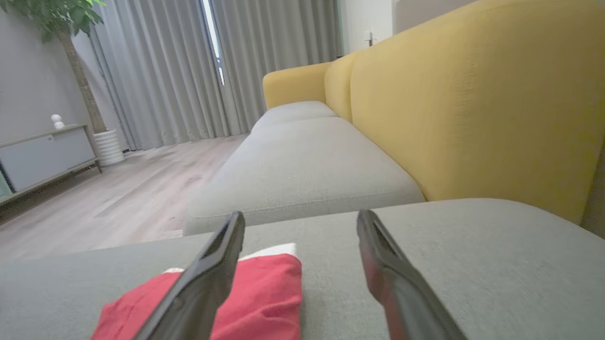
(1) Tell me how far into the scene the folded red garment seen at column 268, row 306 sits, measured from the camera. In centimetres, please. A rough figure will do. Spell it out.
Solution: Twenty-one centimetres
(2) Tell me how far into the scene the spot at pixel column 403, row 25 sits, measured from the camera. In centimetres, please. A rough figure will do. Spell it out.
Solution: One hundred fifty-five centimetres
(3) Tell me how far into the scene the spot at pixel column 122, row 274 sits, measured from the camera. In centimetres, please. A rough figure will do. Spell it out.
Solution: Thirty-five centimetres
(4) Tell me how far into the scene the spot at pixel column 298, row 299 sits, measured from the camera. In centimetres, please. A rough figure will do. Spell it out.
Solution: Twenty-three centimetres
